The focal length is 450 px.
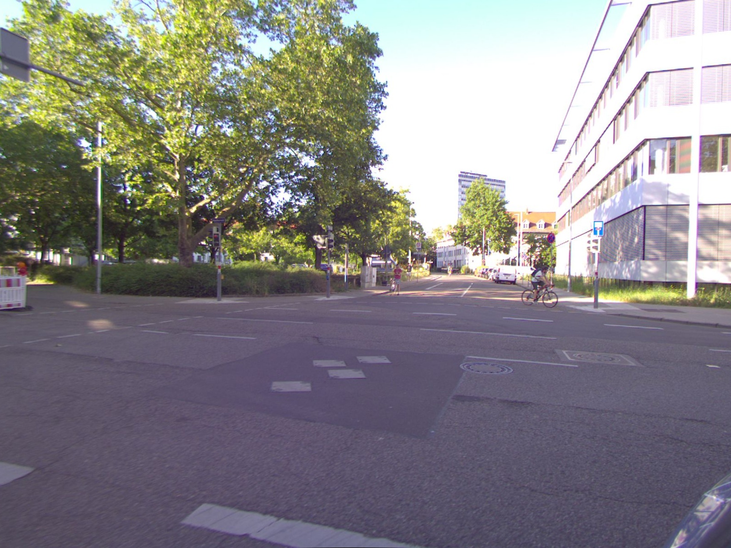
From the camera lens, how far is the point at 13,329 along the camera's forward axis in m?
9.55

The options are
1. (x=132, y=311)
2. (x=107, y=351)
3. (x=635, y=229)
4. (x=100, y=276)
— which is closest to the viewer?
(x=107, y=351)

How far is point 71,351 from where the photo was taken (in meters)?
7.34

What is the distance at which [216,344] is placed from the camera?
8.21m

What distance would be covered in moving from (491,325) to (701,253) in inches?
680

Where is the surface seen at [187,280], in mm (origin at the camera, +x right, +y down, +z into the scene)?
(-8222, 291, 20718)

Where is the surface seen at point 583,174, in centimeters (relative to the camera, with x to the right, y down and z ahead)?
(2394, -1055, 5045)

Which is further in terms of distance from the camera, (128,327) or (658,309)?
(658,309)

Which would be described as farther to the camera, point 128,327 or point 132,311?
point 132,311

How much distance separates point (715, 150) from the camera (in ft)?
97.5

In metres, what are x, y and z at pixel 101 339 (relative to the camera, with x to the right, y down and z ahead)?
(-5.03, 1.20, 8.51)

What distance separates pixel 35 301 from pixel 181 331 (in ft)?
37.4

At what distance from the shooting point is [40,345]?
786 centimetres

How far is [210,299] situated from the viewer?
19511 millimetres

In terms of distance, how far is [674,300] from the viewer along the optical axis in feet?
67.6

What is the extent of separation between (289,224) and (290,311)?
19.2 meters

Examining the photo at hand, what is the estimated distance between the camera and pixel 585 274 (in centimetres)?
3850

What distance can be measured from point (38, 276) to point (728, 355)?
125ft

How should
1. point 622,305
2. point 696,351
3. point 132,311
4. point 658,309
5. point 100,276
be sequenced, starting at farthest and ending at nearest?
point 100,276, point 622,305, point 658,309, point 132,311, point 696,351

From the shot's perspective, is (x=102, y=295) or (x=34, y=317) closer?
(x=34, y=317)

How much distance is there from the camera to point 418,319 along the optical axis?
12482 millimetres

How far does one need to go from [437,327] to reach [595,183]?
3769 centimetres

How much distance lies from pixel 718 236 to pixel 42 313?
104 ft
